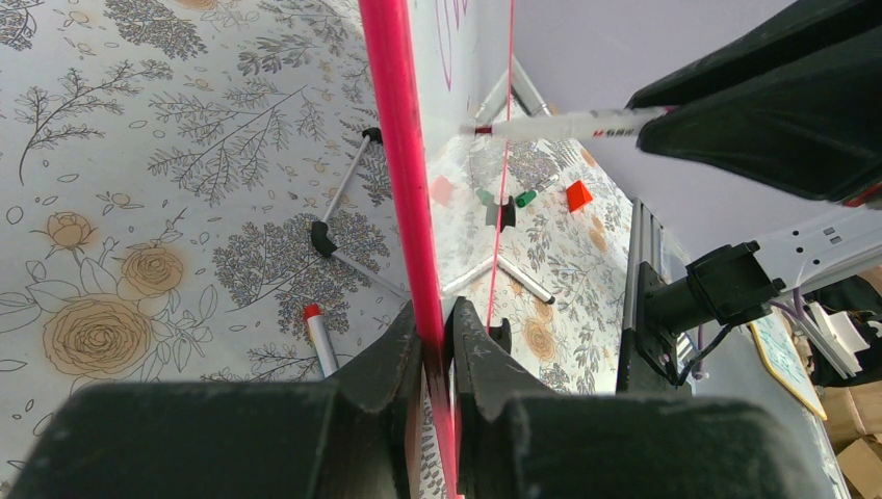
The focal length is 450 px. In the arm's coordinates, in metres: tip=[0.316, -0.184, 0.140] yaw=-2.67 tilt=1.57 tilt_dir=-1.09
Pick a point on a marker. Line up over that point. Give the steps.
Marker: pixel (313, 316)
Going straight down, the gripper lands at: (283, 422)
Offset right in the picture ≈ 0.000 m
Offset up in the picture ≈ 0.060 m
Picture right, in the arm's axes = (cos(yaw), sin(yaw)) = (cos(-2.67), sin(-2.67)) = (-0.891, -0.454)
Picture up, in the arm's axes = (-sin(yaw), cos(yaw)) = (0.454, -0.891)
Move = offset right × picture right + offset up × picture up = 0.000 × (-0.891, -0.454) + 0.060 × (0.454, -0.891) = (0.027, -0.053) m
New position = tip + move = (0.316, -0.184) + (0.027, -0.053) = (0.343, -0.237) m
Distance to move = √(0.027² + (-0.053)²) = 0.059 m
Lined up already (within 0.02 m)? 0.059 ≥ 0.02, so no
